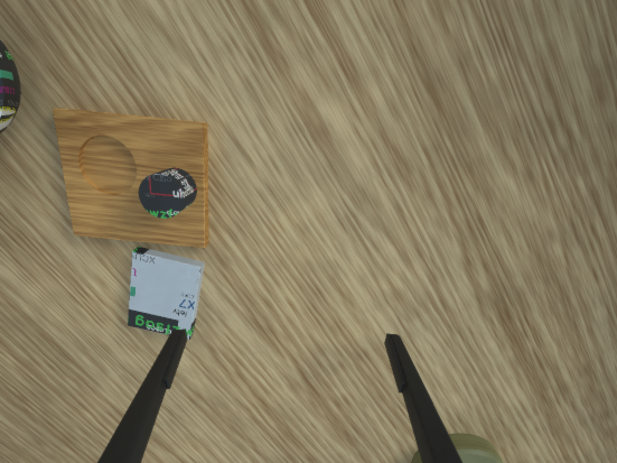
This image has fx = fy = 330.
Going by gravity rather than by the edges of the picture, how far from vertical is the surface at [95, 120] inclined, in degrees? 90°
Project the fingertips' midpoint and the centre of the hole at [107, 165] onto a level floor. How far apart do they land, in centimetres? 14.5 cm
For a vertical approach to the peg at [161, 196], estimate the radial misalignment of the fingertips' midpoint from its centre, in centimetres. 9.6 cm
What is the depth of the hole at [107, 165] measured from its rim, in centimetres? 0.4 cm
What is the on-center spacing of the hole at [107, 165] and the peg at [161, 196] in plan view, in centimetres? 5.0 cm
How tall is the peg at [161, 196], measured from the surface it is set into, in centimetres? 2.7 cm
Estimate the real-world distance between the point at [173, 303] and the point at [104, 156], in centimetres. 12.2 cm
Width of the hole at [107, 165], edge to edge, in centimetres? 4.1 cm
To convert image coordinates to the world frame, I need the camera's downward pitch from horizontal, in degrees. 72°
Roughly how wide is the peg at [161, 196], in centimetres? 2.9 cm
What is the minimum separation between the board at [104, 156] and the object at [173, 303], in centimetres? 0.8 cm
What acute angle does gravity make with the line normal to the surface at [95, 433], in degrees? 0°
